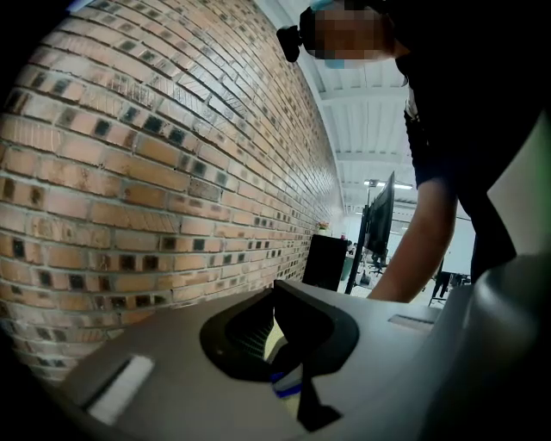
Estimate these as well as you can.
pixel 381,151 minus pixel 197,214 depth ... 190.5 cm
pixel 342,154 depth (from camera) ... 277.9 cm
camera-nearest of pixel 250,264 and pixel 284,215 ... pixel 250,264
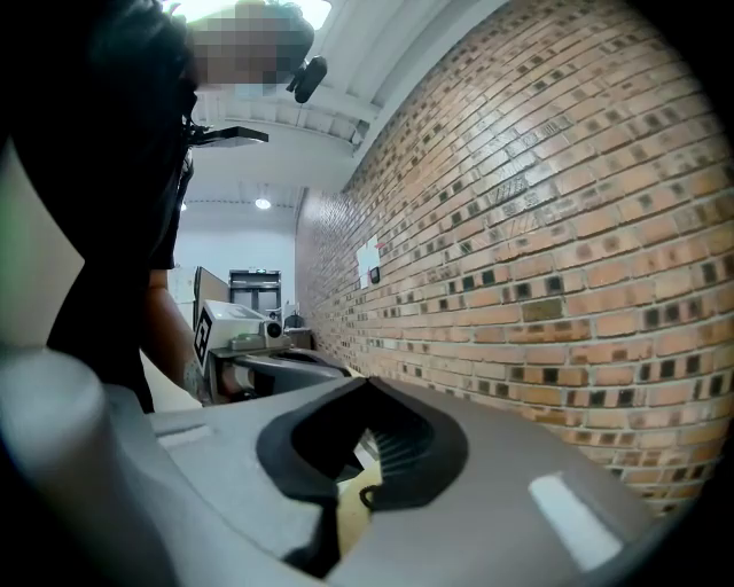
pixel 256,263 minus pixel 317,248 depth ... 229.4 cm
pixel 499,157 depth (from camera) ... 40.0 cm
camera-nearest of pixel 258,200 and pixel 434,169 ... pixel 434,169
